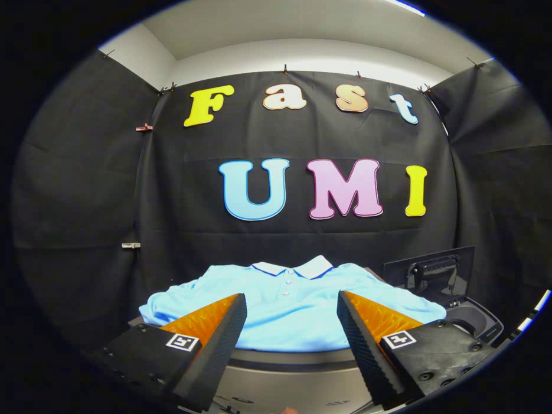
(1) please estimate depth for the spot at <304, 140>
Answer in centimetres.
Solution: The spot at <304, 140> sits about 90 cm away.
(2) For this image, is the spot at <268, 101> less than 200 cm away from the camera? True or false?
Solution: true
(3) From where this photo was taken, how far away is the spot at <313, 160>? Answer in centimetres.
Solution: The spot at <313, 160> sits about 89 cm away.
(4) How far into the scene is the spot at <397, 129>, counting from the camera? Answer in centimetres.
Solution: It's roughly 87 cm from the lens.
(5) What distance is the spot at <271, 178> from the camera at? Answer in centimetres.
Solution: It's about 90 cm away.
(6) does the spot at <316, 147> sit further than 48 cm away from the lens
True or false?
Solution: true
